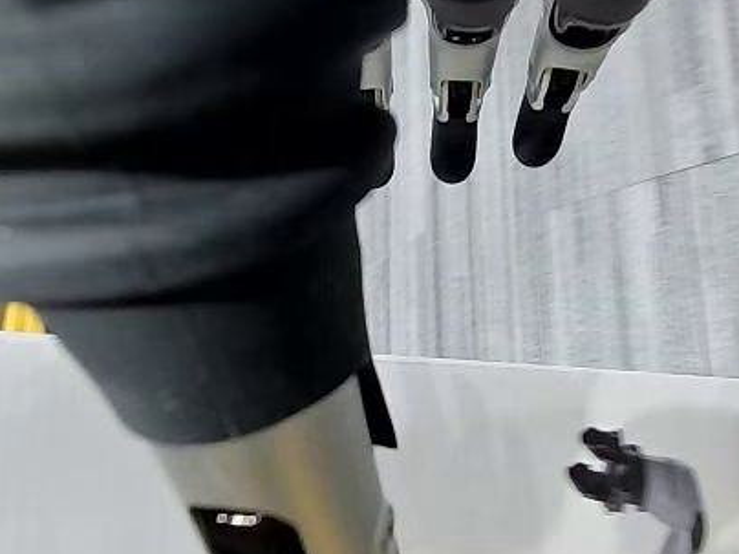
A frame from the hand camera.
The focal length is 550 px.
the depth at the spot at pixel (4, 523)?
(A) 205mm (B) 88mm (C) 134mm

(C)

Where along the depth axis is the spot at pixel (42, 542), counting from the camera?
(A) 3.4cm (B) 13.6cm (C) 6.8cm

(B)

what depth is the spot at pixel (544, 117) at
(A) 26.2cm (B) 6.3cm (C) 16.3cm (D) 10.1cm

(C)

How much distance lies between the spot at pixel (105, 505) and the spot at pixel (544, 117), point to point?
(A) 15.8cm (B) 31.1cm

(A)

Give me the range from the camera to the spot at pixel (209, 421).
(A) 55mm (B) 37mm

(A)

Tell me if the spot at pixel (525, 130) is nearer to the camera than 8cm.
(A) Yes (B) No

(B)

